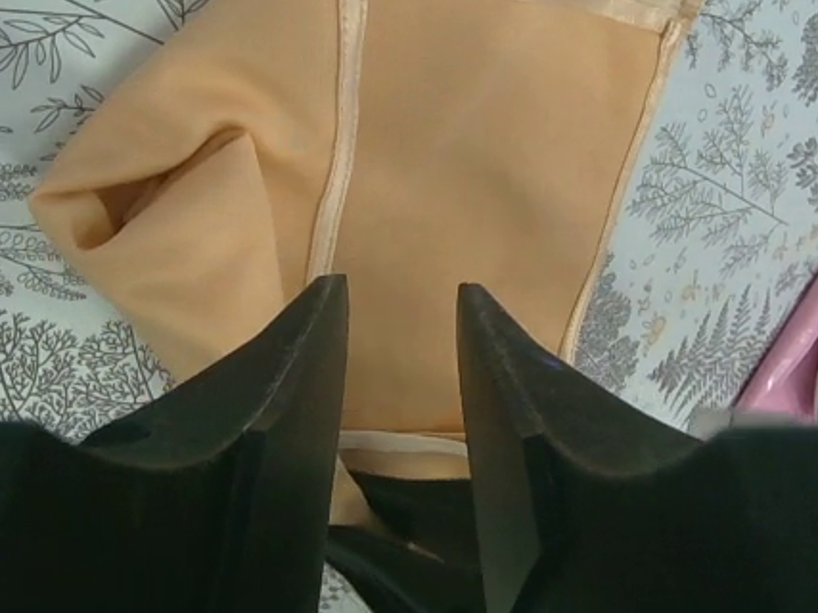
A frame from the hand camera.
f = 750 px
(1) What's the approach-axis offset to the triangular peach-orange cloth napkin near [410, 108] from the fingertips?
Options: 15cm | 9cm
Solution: 9cm
